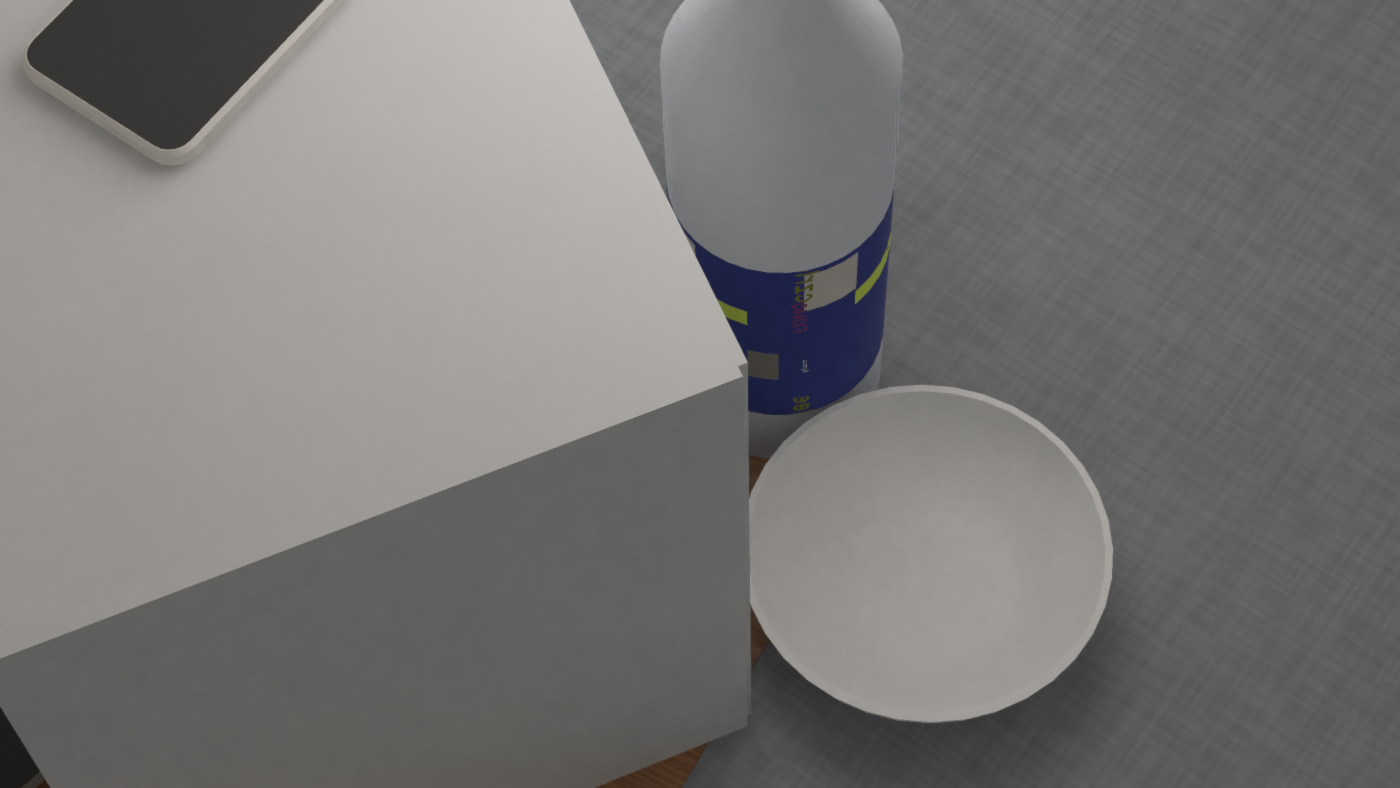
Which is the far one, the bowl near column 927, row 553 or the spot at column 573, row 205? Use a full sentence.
Comparing the bowl near column 927, row 553 with the spot at column 573, row 205, the object at greater depth is the bowl near column 927, row 553.

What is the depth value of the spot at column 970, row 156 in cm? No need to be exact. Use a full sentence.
Relative to the camera, the spot at column 970, row 156 sits at a depth of 129 cm.

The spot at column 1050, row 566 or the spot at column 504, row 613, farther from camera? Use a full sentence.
Out of the spot at column 1050, row 566 and the spot at column 504, row 613, the one further from the camera is the spot at column 1050, row 566.

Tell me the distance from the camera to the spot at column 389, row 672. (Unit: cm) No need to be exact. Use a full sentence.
From the look of it, the spot at column 389, row 672 is 98 cm from the camera.

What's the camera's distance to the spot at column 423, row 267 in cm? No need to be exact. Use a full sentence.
The depth of the spot at column 423, row 267 is 93 cm.

